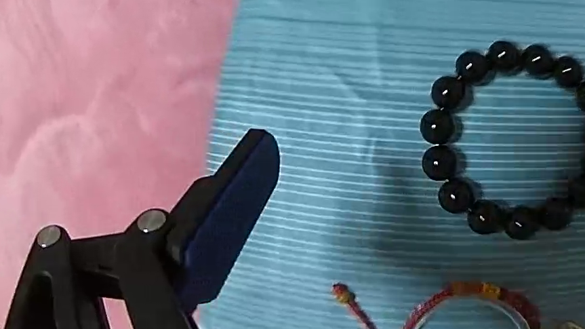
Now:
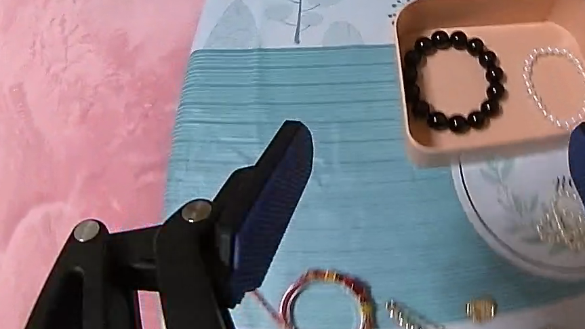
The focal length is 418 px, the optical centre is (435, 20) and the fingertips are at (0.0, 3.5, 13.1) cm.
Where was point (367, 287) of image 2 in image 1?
[537, 307]
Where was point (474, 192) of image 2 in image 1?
out of view
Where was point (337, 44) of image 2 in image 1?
out of view
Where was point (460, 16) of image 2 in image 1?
out of view
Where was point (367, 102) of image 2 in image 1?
[555, 6]
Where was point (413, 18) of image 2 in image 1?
out of view
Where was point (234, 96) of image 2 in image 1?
out of view
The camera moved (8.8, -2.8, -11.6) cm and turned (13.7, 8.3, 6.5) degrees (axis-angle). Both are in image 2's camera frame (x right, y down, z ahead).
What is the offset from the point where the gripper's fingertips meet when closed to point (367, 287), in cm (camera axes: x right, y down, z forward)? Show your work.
In image 1: (537, 307)
Lens distortion: too large to triangulate
Depth ≈ 24.1 cm
Right of the camera ≈ -4.7 cm
Down from the camera ≈ 18.2 cm
Offset = (right, down, depth) - fingertips = (-4.7, 18.2, 24.1) - (0.0, 3.5, 13.1) = (-4.7, 14.7, 11.0) cm
Would the fingertips close on that exact spot? no
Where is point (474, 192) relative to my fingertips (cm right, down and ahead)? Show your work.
In image 1: out of view, so can't triangulate
Depth ≈ 29.1 cm
Right of the camera ≈ 2.9 cm
Down from the camera ≈ 12.7 cm
Offset = (right, down, depth) - fingertips = (2.9, 12.7, 29.1) - (0.0, 3.5, 13.1) = (2.9, 9.2, 16.0) cm
Would the fingertips close on that exact spot? no
